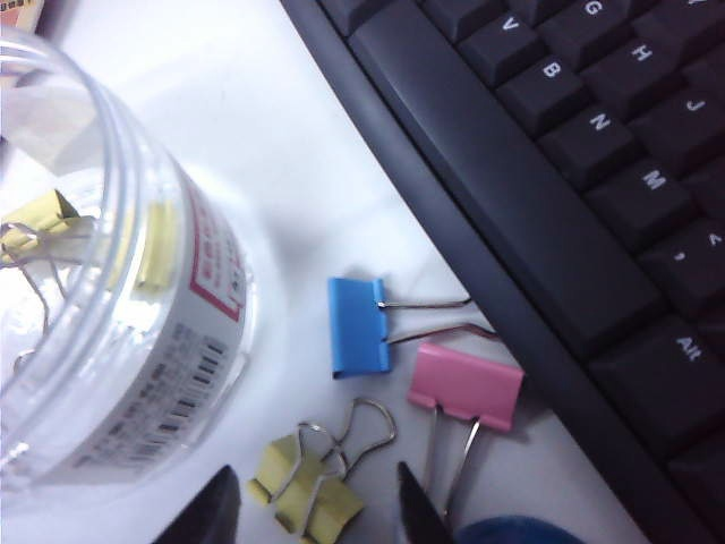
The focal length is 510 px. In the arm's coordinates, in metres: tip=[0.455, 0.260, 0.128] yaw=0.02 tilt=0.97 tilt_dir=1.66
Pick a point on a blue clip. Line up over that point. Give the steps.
Blue clip: pixel (358, 320)
Where the gripper would land: (345, 478)
Gap right in the picture ~ 0.003 m
Gap up in the picture ~ 0.038 m
Picture right, in the arm's axes = (cos(yaw), sin(yaw)) = (cos(0.02), sin(0.02)) = (1.000, 0.020)
Picture up, in the arm's axes = (-sin(yaw), cos(yaw)) = (-0.020, 1.000)
Move = gap right * picture right + gap up * picture up = 0.003 * (1.000, 0.020) + 0.038 * (-0.020, 1.000) = (0.002, 0.038) m
Goal = tip + move = (0.455, 0.260) + (0.002, 0.038) = (0.457, 0.298) m
Distance to move = sqrt(0.002**2 + 0.038**2) = 0.038 m
Lined up before moving (within 0.02 m)? 0.038 >= 0.02, so no
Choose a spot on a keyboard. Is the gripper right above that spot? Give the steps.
Keyboard: pixel (547, 133)
Where the gripper would land: (345, 478)
Gap right in the picture ~ 0.052 m
Gap up in the picture ~ 0.081 m
Picture right, in the arm's axes = (cos(yaw), sin(yaw)) = (cos(0.02), sin(0.02)) = (1.000, 0.020)
Picture up, in the arm's axes = (-sin(yaw), cos(yaw)) = (-0.020, 1.000)
Move = gap right * picture right + gap up * picture up = 0.052 * (1.000, 0.020) + 0.081 * (-0.020, 1.000) = (0.050, 0.082) m
Goal = tip + move = (0.455, 0.260) + (0.050, 0.082) = (0.505, 0.342) m
Distance to move = sqrt(0.050**2 + 0.082**2) = 0.096 m
Lined up (within 0.02 m)? 0.096 >= 0.02, so no
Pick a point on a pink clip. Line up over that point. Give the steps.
Pink clip: pixel (474, 388)
Where the gripper would land: (345, 478)
Gap right in the picture ~ 0.031 m
Gap up in the picture ~ 0.020 m
Picture right, in the arm's axes = (cos(yaw), sin(yaw)) = (cos(0.02), sin(0.02)) = (1.000, 0.020)
Picture up, in the arm's axes = (-sin(yaw), cos(yaw)) = (-0.020, 1.000)
Move = gap right * picture right + gap up * picture up = 0.031 * (1.000, 0.020) + 0.020 * (-0.020, 1.000) = (0.031, 0.021) m
Goal = tip + move = (0.455, 0.260) + (0.031, 0.021) = (0.486, 0.281) m
Distance to move = sqrt(0.031**2 + 0.021**2) = 0.037 m
Lined up before moving (within 0.02 m)? 0.037 >= 0.02, so no
